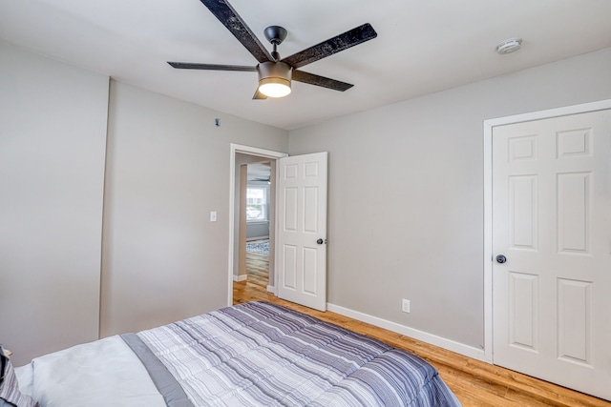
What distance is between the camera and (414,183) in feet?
9.28

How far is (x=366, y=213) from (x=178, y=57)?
93.3 inches

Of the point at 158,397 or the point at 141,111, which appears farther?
the point at 141,111

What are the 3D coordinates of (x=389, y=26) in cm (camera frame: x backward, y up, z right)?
(-171, 111, 52)

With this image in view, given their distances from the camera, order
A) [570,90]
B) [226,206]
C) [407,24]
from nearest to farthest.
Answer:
[407,24] < [570,90] < [226,206]

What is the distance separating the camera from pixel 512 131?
89.4 inches

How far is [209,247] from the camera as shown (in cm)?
317

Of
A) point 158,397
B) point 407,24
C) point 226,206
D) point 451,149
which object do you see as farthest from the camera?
point 226,206

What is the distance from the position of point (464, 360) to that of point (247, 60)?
3115mm

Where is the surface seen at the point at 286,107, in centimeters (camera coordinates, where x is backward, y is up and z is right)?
(-310, 110, -21)

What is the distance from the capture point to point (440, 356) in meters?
2.47

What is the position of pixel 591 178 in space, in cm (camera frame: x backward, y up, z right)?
(-196, 18, 206)

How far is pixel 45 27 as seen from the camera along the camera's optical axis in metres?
1.75

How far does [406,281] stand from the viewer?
2865 mm

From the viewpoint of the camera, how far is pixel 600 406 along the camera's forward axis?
1.84 m

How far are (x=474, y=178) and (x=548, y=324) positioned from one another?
126 cm

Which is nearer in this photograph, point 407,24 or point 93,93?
point 407,24

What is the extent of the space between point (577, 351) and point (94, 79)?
170 inches

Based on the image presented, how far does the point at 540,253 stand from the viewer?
7.03 feet

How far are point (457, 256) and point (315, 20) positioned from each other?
7.50ft

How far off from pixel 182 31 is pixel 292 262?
2.89m

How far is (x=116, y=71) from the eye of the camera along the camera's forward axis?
2.30 m
